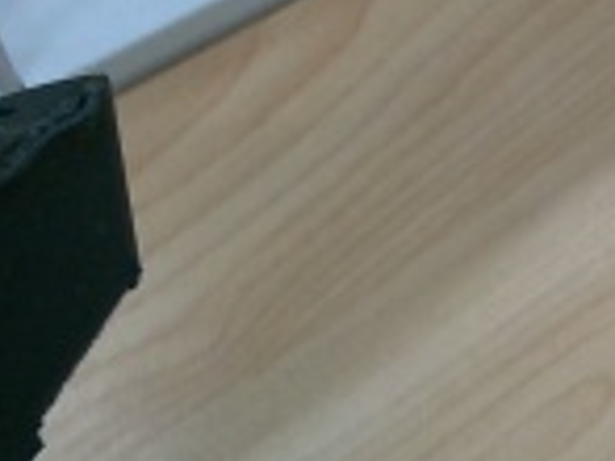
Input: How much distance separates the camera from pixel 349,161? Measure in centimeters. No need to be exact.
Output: 22 cm.
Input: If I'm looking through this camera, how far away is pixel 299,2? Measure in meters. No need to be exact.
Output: 0.25 m.
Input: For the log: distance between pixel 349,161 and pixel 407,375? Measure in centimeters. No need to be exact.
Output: 6 cm.
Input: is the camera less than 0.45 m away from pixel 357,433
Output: Yes.
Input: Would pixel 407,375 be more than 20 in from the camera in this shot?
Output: No.
